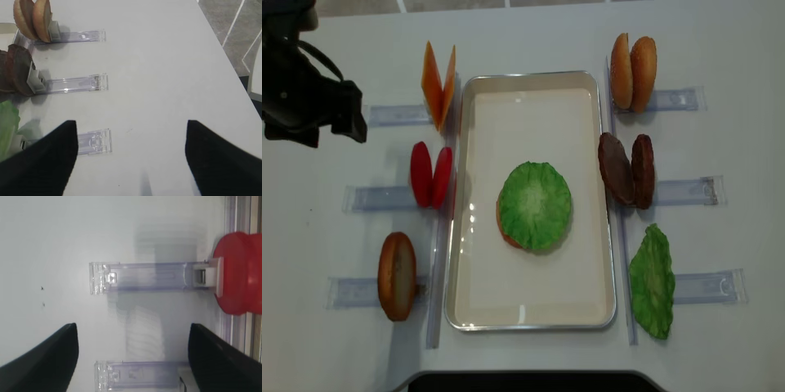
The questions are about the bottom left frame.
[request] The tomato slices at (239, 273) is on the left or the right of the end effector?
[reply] right
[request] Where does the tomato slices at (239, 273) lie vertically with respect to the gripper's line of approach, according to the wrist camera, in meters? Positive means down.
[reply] -0.014
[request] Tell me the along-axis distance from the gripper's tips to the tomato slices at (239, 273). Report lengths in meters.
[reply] 0.068
